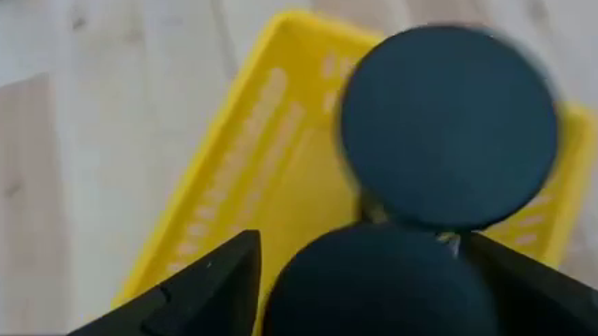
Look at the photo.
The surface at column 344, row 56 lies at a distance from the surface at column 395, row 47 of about 2.5 inches.
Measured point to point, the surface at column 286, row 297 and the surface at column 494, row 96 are 2.3 inches apart.
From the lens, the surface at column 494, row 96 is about 3.5 inches away.
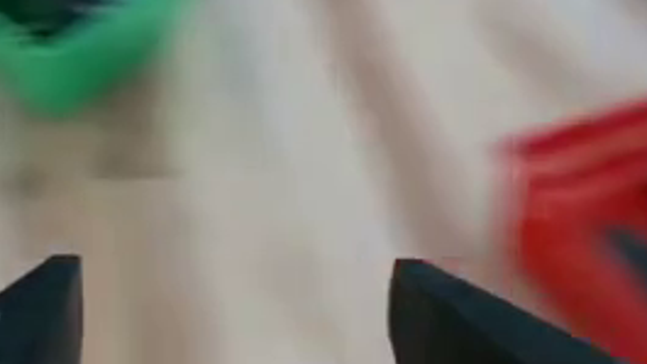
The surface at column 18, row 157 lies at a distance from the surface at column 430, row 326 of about 11.9 inches.
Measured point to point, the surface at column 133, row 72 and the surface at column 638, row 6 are 12.2 inches apart.
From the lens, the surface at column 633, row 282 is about 13.2 inches away.
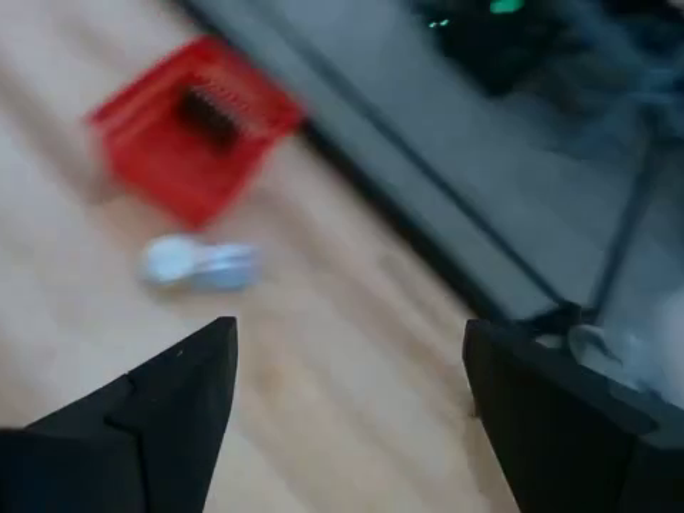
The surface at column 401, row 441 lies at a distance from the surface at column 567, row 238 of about 88.8 inches.
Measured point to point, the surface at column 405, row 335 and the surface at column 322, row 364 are 3.6 inches apart.
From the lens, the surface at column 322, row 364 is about 14.3 inches away.
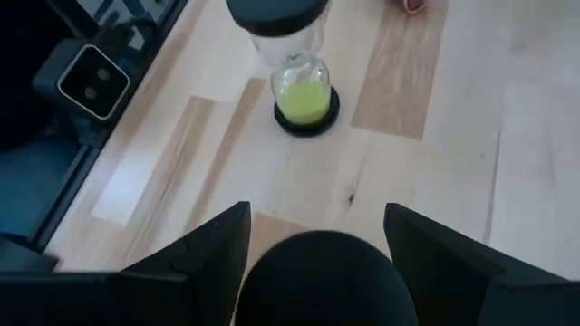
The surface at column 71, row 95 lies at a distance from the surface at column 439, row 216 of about 10.0 inches.
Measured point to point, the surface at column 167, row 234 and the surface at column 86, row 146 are 4.4 inches apart.
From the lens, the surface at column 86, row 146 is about 9.4 inches away.
